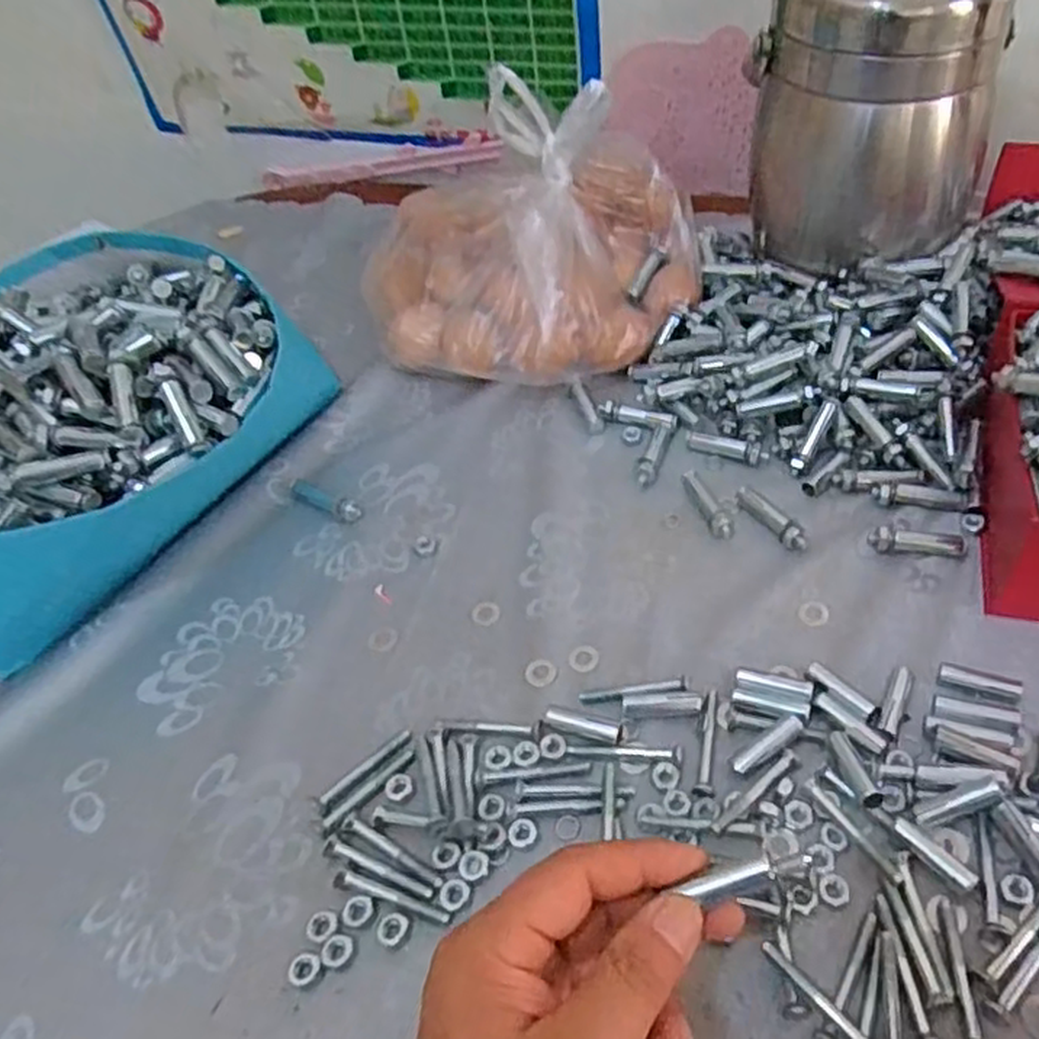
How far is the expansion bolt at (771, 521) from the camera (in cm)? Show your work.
Endpoints: (737, 488), (805, 547)
Actual span ≈ 5.3 cm
Apparent span = √((805 − 737)² + (547 − 488)²) = 90 px
Focal length ≈ 820 px
Depth = focal length × actual span ÷ apparent span = 820 × 5.3 ÷ 90 = 48.3 cm
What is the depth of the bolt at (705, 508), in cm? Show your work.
Endpoints: (686, 471), (729, 537)
Actual span ≈ 4.8 cm
Apparent span = √((729 − 686)² + (537 − 471)²) = 79 px
Depth = focal length × actual span ÷ apparent span = 820 × 4.8 ÷ 79 = 49.8 cm
